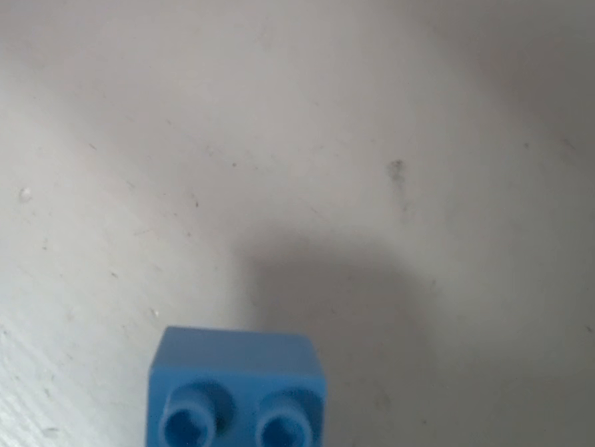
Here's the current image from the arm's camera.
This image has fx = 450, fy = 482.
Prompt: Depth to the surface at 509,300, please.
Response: Roughly 15.1 cm

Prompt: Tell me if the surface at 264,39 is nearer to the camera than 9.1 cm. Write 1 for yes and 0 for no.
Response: 0

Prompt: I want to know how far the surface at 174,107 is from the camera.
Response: Roughly 12.6 cm

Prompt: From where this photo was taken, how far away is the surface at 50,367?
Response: Roughly 12.1 cm

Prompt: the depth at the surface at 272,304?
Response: Roughly 13.4 cm

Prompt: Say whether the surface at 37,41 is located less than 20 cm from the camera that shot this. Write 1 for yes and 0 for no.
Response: 1

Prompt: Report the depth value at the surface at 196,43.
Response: Roughly 12.7 cm

